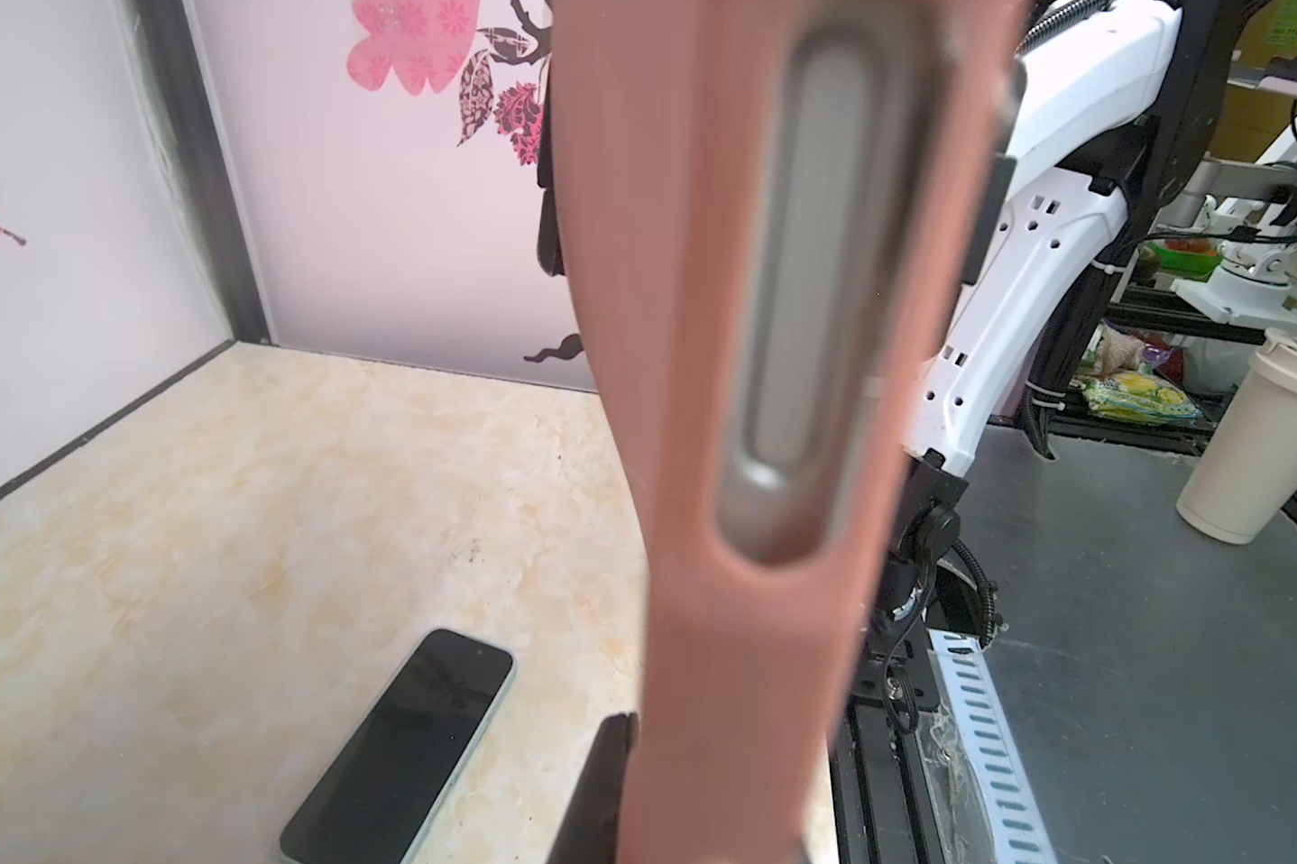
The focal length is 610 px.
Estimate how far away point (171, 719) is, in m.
0.39
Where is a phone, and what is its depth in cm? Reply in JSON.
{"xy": [359, 825], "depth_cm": 34.1}
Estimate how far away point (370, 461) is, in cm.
60.3
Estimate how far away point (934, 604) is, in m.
0.51
